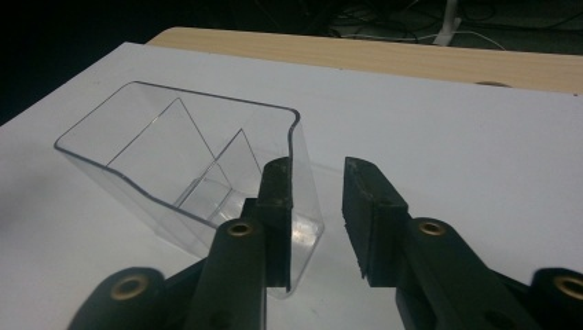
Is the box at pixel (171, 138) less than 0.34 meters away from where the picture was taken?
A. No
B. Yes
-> B. Yes
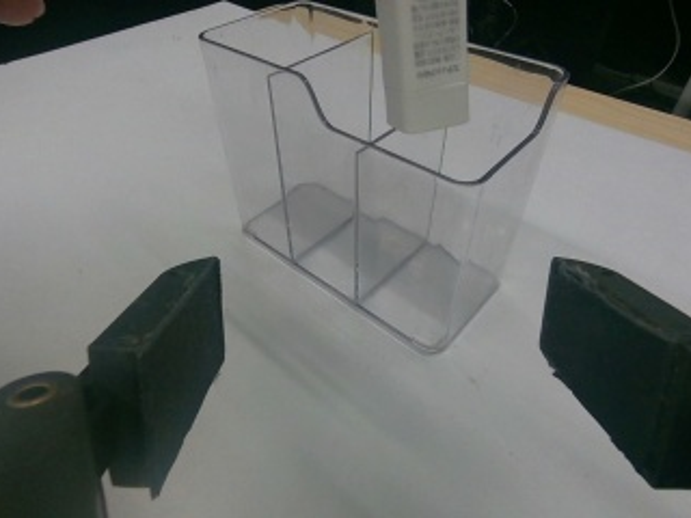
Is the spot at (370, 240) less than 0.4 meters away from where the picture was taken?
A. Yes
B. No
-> A. Yes
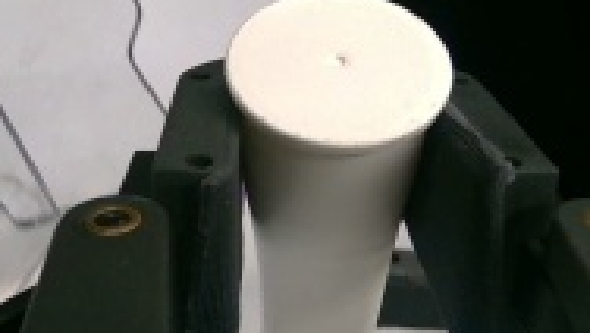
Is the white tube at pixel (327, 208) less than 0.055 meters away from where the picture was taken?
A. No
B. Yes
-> A. No
